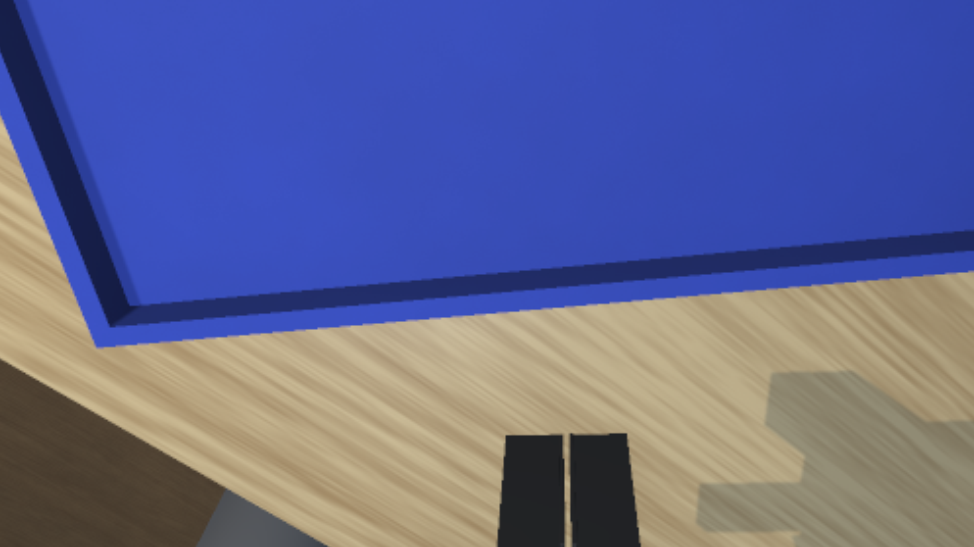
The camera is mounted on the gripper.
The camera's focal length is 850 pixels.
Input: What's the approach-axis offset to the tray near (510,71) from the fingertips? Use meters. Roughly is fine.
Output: 0.12 m.
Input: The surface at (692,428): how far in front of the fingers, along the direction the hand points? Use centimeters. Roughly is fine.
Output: 12 cm.
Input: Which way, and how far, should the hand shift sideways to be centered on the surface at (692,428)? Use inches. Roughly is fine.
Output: Right 2 in.
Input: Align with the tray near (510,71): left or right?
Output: Left.
